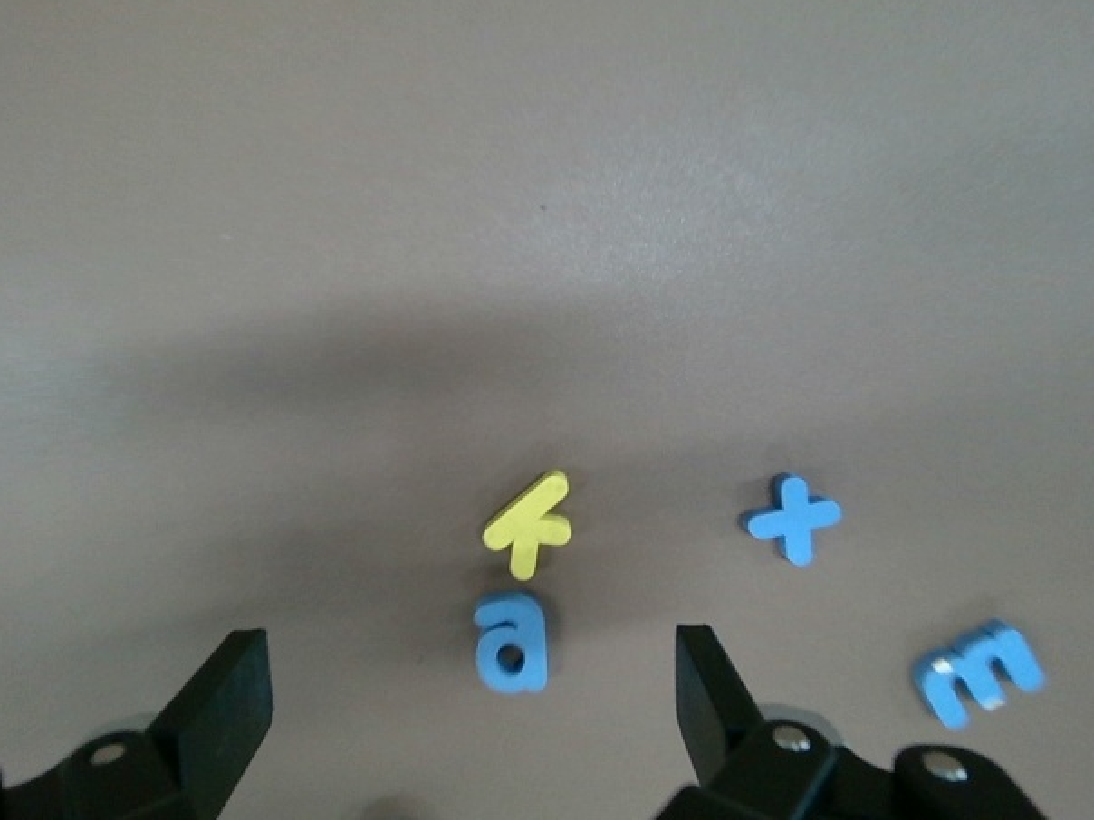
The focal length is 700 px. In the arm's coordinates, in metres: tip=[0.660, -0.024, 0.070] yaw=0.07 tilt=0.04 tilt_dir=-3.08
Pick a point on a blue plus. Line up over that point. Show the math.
Blue plus: pixel (796, 522)
Where the gripper would land: (490, 548)
Offset right in the image ≈ 0.099 m
Offset up in the image ≈ 0.007 m
Image right, in the arm's axes = (cos(yaw), sin(yaw)) = (cos(0.07), sin(0.07)) = (0.998, 0.070)
Image up, in the arm's axes = (-sin(yaw), cos(yaw)) = (-0.070, 0.998)
Move = offset right × image right + offset up × image up = 0.099 × (0.998, 0.070) + 0.007 × (-0.070, 0.998) = (0.098, 0.014) m
Target = tip + move = (0.660, -0.024) + (0.098, 0.014) = (0.758, -0.010) m
Distance to move = √(0.098² + 0.014²) = 0.099 m
Lined up to begin with (within 0.02 m)? 0.099 ≥ 0.02, so no
